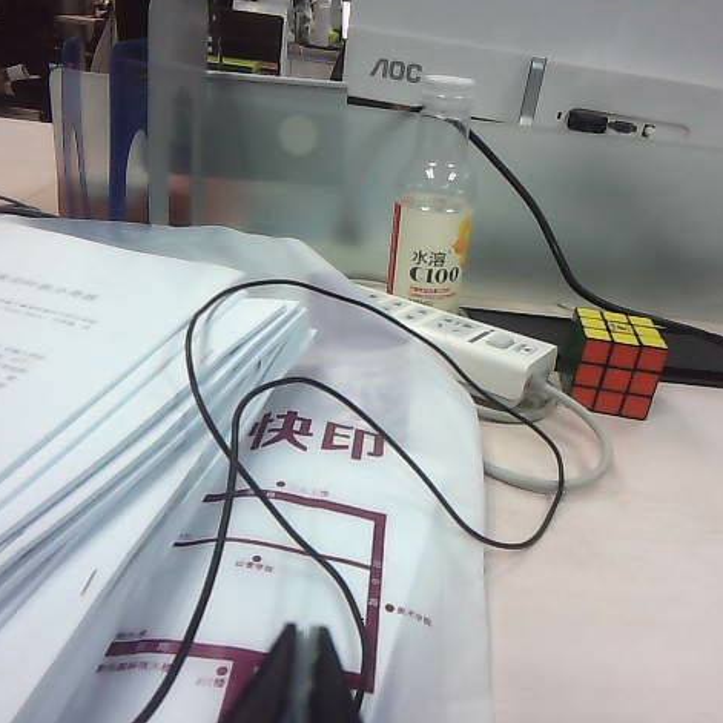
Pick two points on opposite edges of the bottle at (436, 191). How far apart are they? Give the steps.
Actual size ~ 6.0 cm
Edges: (396, 187), (471, 196)
Size in the image = sqrt((471 - 396)**2 + (196 - 187)**2) = 76 px
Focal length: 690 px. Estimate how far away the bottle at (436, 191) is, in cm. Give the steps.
Distance from the camera = focal length * actual size / size in the image = 690 * 6.0 / 76 = 54.5 cm
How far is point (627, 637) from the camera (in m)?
0.32
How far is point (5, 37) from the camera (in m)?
3.28
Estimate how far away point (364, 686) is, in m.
0.25
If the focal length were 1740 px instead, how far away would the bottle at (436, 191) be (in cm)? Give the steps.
Distance from the camera = focal length * actual size / size in the image = 1740 * 6.0 / 76 = 137.4 cm
